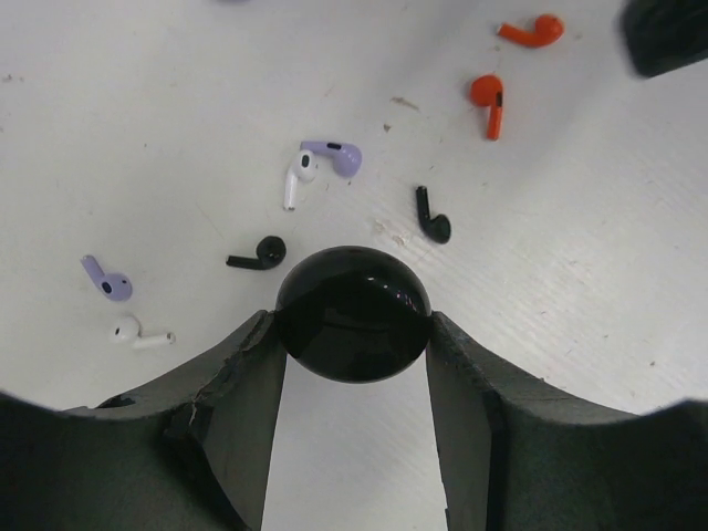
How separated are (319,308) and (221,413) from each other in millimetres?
49

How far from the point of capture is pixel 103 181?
235 millimetres

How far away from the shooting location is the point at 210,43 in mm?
232

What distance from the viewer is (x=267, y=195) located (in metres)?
0.233

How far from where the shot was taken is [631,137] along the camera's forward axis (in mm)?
229

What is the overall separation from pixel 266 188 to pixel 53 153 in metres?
0.119

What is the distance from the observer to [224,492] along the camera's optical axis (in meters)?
0.085

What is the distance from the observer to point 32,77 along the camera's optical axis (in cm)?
23.5

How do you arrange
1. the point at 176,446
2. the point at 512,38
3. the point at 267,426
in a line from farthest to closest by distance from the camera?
the point at 512,38, the point at 267,426, the point at 176,446

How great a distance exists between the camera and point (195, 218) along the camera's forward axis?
0.768ft

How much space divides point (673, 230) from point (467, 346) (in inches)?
7.51

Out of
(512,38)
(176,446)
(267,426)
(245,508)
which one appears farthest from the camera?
(512,38)

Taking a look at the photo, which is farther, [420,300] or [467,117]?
[467,117]

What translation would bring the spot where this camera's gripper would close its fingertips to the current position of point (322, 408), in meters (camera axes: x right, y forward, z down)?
(-0.017, 0.085, 0.057)

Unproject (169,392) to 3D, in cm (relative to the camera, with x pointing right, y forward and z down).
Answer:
(-3.4, 7.9, 2.3)

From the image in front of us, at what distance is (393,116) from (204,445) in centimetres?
19.9

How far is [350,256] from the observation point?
0.419ft

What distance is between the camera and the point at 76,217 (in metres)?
0.236

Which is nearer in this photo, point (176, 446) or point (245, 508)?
point (176, 446)

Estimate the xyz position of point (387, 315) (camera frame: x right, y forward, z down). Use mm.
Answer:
(10, 126, 13)

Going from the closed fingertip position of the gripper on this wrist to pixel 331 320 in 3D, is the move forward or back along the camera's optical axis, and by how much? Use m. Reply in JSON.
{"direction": "back", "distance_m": 0.021}

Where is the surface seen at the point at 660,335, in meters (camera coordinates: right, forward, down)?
(0.165, 0.230, 0.035)

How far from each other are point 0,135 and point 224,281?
0.484 feet

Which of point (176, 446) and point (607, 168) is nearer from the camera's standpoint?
point (176, 446)

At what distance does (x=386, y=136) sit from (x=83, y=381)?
0.699 ft

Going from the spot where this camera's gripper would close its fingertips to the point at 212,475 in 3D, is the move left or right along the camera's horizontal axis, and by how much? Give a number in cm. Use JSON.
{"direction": "left", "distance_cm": 2.6}

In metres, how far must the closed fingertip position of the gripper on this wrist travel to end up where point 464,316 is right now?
0.102
